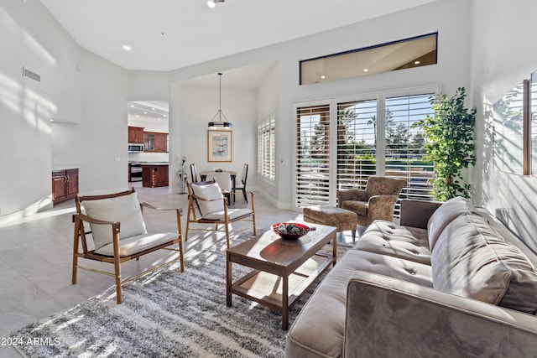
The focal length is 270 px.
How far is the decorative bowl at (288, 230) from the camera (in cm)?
243.8
